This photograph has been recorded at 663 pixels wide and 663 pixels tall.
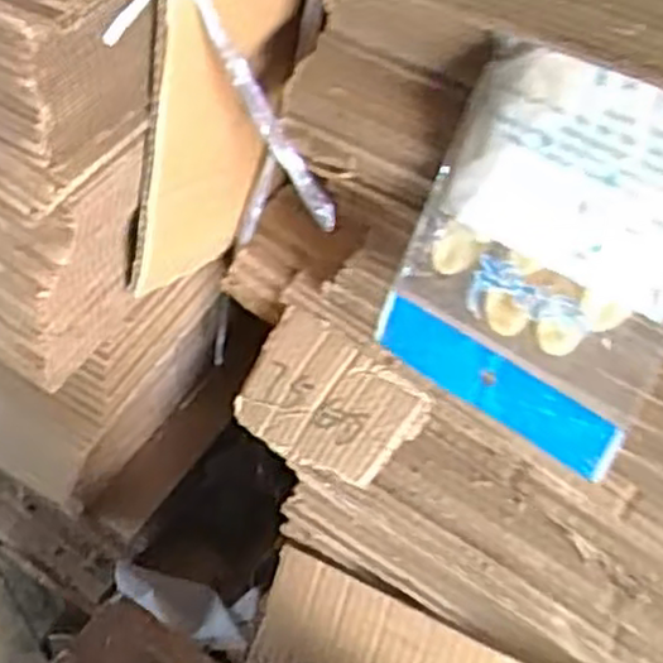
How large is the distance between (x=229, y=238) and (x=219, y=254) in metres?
0.01

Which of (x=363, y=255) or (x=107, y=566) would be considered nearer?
(x=363, y=255)

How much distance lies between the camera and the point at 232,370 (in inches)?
29.68

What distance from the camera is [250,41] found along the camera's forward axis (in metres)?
0.56

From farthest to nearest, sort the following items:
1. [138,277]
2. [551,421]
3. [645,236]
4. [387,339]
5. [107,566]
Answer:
1. [107,566]
2. [138,277]
3. [387,339]
4. [551,421]
5. [645,236]

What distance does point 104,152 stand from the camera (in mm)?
525

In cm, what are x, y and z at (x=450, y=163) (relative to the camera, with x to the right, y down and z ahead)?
(5.8, -8.2, 45.3)

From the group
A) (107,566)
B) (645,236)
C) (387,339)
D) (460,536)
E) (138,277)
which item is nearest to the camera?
(645,236)

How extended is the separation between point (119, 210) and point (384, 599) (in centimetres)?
29.0

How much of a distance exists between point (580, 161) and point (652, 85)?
42 mm

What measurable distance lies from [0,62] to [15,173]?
0.06 meters

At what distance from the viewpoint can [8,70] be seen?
476mm

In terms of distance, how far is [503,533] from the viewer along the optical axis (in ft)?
1.74

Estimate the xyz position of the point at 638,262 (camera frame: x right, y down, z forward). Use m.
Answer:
(0.132, -0.030, 0.399)

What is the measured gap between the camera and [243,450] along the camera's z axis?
0.75 m

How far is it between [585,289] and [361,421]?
0.20 metres

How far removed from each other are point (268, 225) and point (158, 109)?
136 millimetres

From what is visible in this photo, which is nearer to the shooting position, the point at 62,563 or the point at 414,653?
the point at 414,653

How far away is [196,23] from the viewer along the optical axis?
506 millimetres

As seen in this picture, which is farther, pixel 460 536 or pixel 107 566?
pixel 107 566

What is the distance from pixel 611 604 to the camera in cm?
49.9

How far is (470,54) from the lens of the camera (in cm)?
45.8

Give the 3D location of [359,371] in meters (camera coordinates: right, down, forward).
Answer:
(0.018, 0.026, 0.581)
